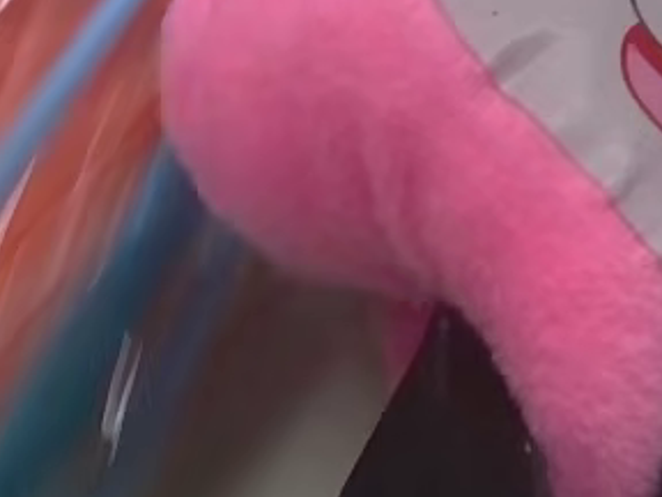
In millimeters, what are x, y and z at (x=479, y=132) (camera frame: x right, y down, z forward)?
(11, -9, 68)

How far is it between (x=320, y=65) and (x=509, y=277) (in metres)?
0.025

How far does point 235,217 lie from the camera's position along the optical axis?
89mm

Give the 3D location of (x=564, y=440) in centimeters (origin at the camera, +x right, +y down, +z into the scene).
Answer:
(1.6, 1.3, 6.1)

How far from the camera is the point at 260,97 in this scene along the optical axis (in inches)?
3.19

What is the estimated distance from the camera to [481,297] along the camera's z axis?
6.8cm

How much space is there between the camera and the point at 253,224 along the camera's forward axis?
0.289ft

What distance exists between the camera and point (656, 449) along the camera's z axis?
0.059 m

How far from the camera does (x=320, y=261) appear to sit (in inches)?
3.41

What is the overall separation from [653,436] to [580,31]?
3.3cm

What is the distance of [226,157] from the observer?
8.6cm

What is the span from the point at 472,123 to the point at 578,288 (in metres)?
0.015

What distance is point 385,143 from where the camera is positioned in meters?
0.074

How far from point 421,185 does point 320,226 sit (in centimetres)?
1.4

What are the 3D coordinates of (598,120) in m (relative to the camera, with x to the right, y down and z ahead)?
(0.020, -0.010, 0.066)

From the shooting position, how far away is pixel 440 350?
0.069 metres
